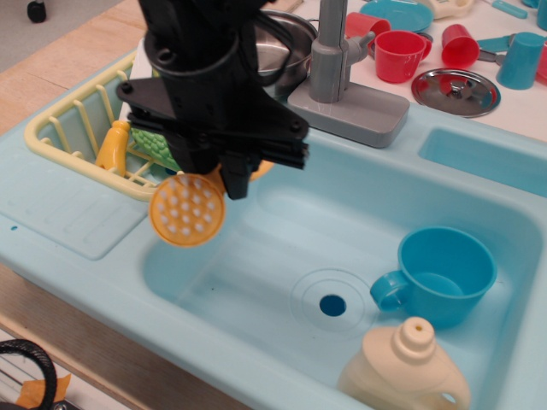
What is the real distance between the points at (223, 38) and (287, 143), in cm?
7.0
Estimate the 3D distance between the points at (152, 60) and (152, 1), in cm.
2.6
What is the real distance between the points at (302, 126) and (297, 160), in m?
0.021
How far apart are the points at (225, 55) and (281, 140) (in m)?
0.066
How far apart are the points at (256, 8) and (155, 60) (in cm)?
4.6
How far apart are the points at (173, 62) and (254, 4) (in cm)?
4.0
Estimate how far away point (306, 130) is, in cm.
24.7
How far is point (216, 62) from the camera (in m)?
0.211
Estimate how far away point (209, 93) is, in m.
0.230
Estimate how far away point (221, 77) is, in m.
0.227
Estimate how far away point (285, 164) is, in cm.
27.0
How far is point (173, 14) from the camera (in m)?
0.191
